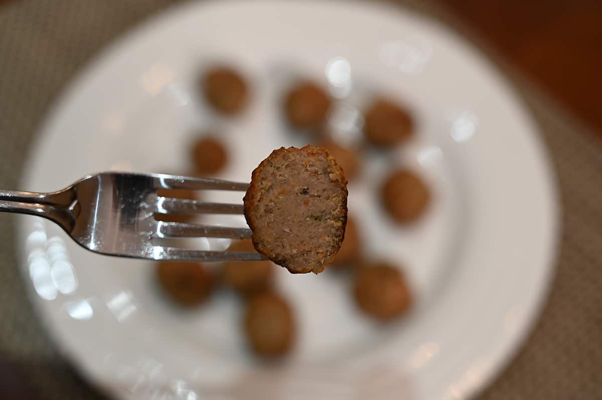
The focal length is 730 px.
Could you work out the distance between the round brown meatball near (297, 208) and the spot at (254, 207)? Answer in centimetres. Number only.
1.2
Is the spot at (109, 198) more than 10 centimetres from where the picture was taken? Write 1 for yes and 0 for no.
1
the depth at the round brown meatball near (297, 208)? Answer in centimetres. Number only.
19.9
